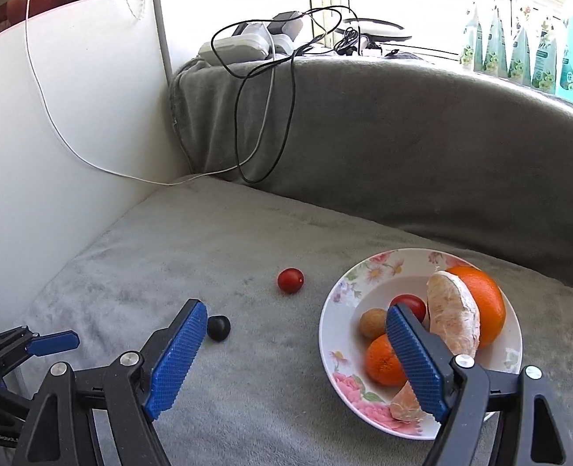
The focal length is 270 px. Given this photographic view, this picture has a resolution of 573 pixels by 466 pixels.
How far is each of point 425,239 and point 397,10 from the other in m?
0.947

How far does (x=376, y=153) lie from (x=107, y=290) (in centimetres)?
37.4

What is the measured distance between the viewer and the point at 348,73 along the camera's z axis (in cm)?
25.9

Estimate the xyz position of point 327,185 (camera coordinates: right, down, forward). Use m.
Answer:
(0.057, -0.066, 0.371)

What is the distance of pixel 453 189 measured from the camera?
270mm

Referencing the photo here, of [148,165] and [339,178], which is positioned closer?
[339,178]

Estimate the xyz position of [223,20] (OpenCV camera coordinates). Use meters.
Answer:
(-0.138, -0.456, 0.438)

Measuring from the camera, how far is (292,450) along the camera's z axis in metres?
0.146

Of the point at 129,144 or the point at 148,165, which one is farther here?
the point at 148,165

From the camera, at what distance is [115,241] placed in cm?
36.3

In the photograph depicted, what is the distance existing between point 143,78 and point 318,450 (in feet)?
1.807

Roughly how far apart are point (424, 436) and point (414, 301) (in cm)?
11.2

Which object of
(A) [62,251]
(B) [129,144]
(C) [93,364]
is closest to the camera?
(C) [93,364]

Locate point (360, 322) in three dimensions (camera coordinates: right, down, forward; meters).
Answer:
(0.060, 0.073, 0.207)

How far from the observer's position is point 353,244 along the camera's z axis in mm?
307

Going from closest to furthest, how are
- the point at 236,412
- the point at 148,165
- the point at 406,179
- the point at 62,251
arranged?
the point at 236,412 < the point at 406,179 < the point at 62,251 < the point at 148,165

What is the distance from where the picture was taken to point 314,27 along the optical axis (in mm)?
808

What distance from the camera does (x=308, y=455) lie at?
142 millimetres

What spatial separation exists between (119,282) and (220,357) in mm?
179

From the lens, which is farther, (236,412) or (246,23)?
(246,23)

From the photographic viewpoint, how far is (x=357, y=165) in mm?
327

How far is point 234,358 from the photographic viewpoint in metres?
0.216

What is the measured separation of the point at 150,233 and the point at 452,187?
1.351 ft
